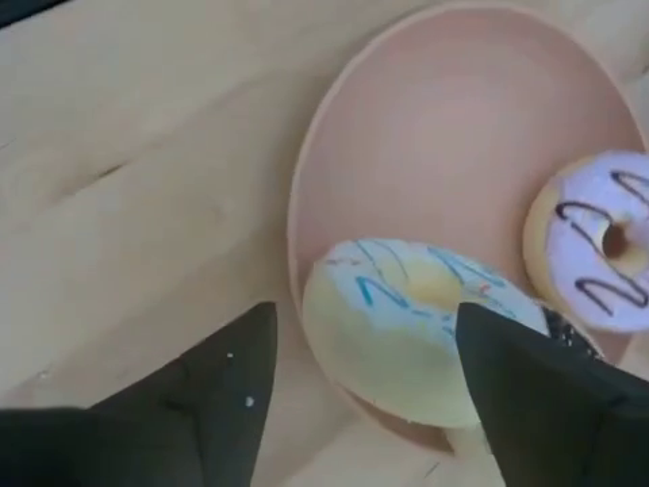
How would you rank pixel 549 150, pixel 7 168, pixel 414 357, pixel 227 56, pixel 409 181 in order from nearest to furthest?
pixel 414 357
pixel 7 168
pixel 227 56
pixel 409 181
pixel 549 150

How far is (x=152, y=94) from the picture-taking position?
0.537ft

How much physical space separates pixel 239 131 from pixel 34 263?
87 mm

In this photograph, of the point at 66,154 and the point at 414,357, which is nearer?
the point at 414,357

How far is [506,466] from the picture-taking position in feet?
0.274

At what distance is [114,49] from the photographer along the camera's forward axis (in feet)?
0.522

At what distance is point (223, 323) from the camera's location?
0.576 ft

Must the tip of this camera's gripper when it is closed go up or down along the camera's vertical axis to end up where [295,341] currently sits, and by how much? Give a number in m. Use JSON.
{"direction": "down", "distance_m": 0.022}

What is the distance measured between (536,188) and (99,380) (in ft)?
0.691

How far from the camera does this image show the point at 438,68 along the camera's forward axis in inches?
7.95

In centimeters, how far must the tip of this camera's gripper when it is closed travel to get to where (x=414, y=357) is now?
2.4

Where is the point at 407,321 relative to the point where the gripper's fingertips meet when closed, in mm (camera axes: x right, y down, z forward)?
(11, 3, 16)

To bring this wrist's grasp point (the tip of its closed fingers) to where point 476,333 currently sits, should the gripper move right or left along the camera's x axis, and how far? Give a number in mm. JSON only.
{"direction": "right", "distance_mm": 20}

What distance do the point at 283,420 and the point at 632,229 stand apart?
0.170m

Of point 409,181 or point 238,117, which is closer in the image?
point 238,117

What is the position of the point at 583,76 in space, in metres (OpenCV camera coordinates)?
(0.125, -0.081, 0.209)

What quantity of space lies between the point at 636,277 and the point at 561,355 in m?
0.141

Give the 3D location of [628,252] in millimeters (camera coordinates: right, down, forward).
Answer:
(132, 4, 187)

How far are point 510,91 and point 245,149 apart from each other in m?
0.134

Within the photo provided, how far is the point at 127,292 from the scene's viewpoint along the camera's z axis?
164mm

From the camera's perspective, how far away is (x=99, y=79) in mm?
158

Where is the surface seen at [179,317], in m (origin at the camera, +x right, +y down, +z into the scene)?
(-0.056, 0.028, 0.170)

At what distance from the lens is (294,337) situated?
7.30 inches

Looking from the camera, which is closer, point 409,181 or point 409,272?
point 409,272

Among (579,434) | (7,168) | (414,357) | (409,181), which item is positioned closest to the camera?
(579,434)

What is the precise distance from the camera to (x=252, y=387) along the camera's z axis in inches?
3.22
